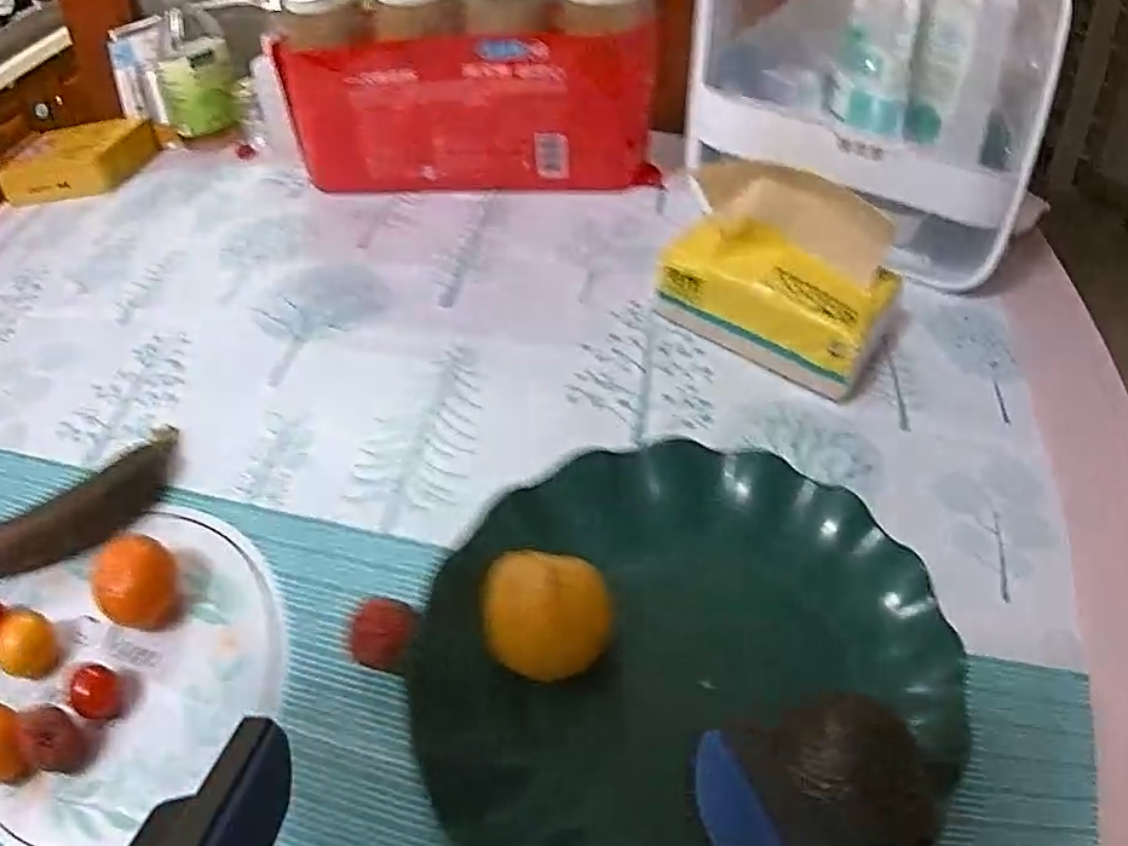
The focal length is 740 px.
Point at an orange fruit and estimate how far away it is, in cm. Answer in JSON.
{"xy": [547, 605], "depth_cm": 27.8}
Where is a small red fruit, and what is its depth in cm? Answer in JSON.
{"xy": [97, 692], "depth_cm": 30.1}
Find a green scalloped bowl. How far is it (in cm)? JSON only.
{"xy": [755, 582], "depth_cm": 32.8}
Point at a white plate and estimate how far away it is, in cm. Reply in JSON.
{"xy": [211, 671], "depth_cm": 32.6}
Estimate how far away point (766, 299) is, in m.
0.387
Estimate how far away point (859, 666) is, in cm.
29.6
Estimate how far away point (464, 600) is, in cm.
31.5
